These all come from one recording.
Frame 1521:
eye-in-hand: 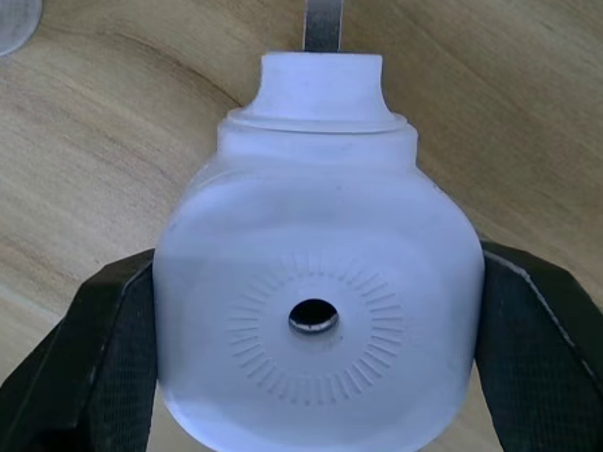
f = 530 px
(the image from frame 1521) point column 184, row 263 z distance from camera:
84 millimeters
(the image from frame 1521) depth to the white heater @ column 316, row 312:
90 millimeters
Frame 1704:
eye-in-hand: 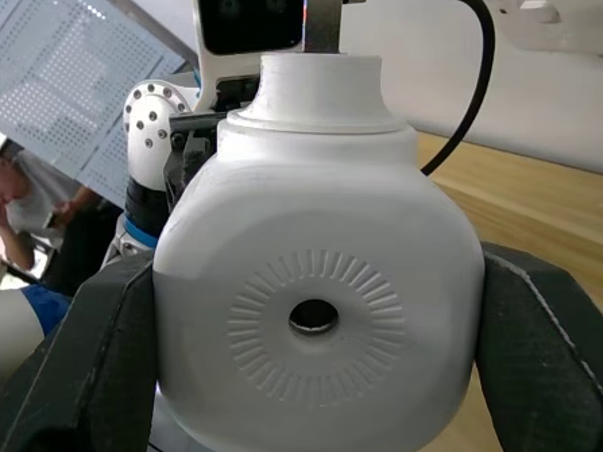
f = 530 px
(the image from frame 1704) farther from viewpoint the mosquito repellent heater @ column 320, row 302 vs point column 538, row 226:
Point column 538, row 226
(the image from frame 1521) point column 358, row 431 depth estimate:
90 millimeters
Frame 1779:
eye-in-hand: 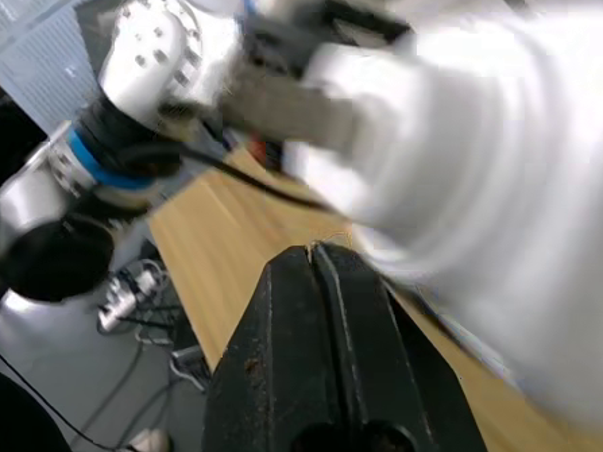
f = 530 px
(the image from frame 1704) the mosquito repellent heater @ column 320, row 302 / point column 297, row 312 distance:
4 millimeters
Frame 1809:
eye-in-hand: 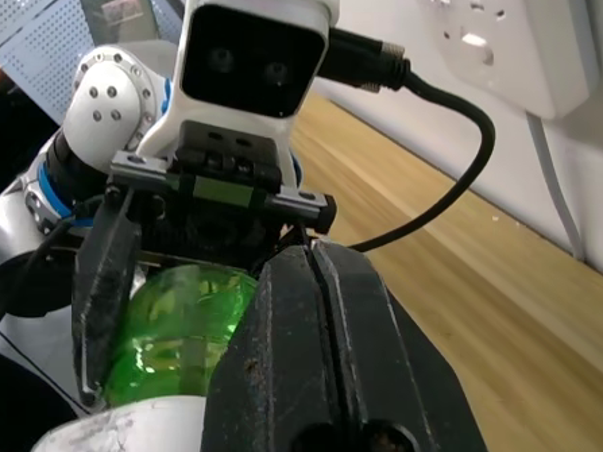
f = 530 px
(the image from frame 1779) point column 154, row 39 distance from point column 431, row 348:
239 millimeters
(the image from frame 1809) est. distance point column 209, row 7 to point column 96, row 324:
94 millimeters
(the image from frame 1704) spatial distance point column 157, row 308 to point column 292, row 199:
31 millimeters
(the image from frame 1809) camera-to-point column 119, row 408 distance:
95 millimeters
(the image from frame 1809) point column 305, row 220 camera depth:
188 millimeters
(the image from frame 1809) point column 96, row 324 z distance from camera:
125 millimeters
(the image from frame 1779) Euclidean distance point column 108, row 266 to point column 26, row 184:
70 millimeters
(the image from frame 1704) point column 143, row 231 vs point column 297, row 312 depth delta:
256 millimeters
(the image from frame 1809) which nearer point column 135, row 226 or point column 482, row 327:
Point column 135, row 226
